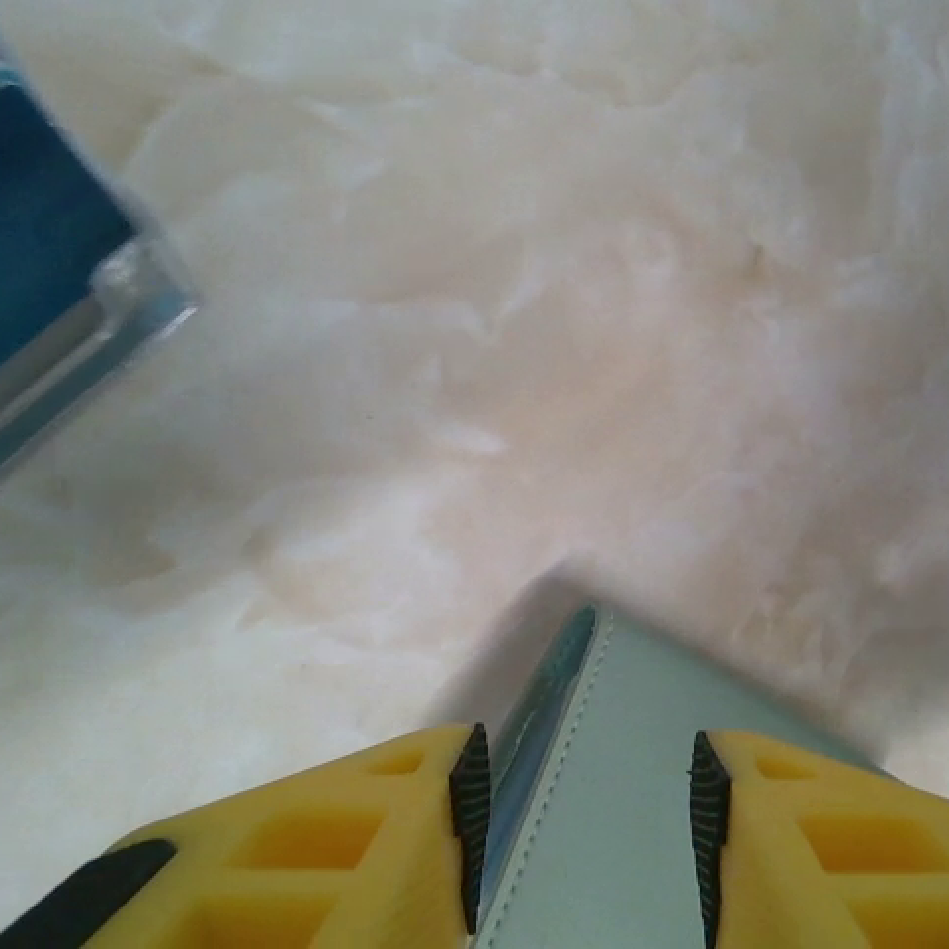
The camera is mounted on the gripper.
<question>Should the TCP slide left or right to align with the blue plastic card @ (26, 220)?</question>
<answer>left</answer>
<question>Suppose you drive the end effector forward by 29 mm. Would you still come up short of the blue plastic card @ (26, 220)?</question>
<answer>yes</answer>
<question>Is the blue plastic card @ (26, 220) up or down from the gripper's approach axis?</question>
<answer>up</answer>
